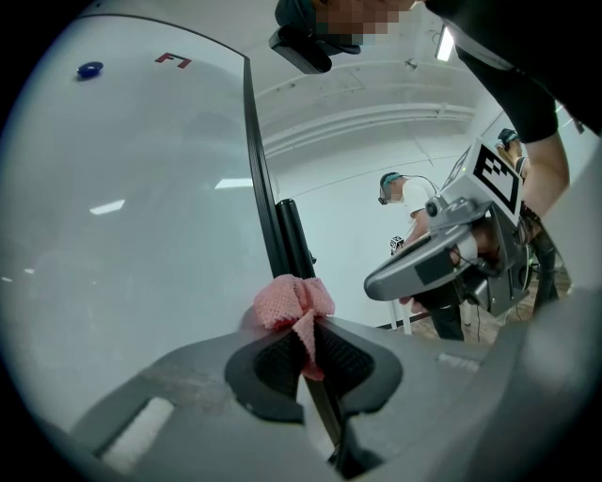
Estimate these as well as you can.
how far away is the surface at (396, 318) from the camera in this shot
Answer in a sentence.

I'd say 159 centimetres.

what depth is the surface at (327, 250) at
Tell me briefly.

196 centimetres, roughly.

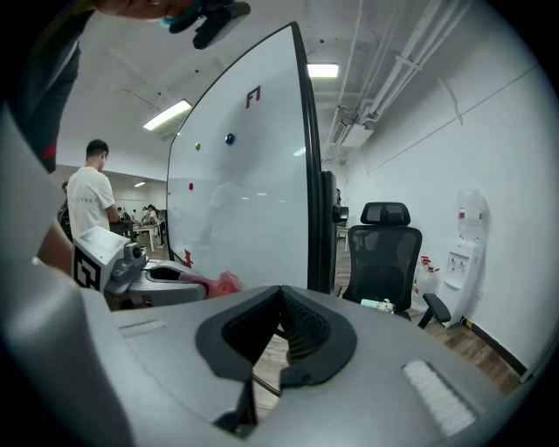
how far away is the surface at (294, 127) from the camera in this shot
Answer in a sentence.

I'd say 22 centimetres.

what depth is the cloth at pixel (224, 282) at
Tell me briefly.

17 centimetres, roughly.

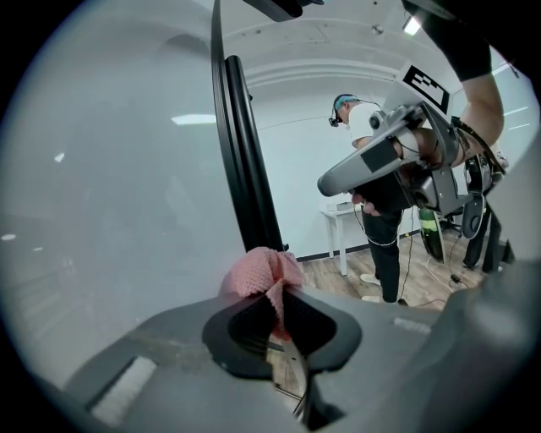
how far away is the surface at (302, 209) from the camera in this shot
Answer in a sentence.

I'd say 191 centimetres.

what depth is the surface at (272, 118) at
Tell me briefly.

173 centimetres, roughly.

